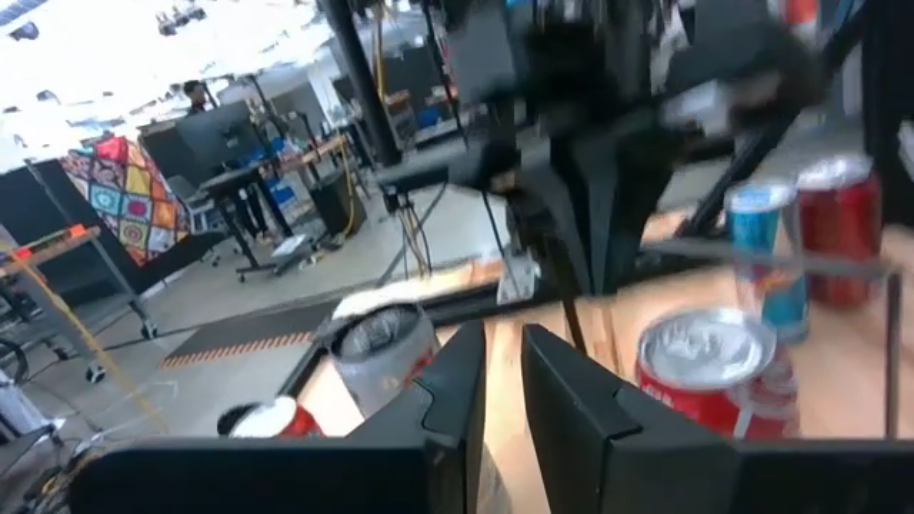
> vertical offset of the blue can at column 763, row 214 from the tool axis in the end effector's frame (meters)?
Down 0.033 m.
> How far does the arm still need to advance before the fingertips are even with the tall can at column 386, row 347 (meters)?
About 0.108 m.
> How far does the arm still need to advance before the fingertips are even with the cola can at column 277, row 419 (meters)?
About 0.193 m.
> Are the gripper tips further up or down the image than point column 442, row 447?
Up.
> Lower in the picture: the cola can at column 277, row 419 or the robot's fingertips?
The cola can at column 277, row 419.
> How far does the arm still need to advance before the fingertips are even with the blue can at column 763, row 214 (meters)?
About 0.254 m.
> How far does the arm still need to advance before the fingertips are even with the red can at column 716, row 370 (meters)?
About 0.064 m.
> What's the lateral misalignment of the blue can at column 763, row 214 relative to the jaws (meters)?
Right 0.225 m.
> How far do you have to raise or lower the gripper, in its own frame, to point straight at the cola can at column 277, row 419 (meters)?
Down 0.179 m.
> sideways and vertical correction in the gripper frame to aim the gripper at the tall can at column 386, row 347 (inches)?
Left 1.9 in, down 2.6 in.
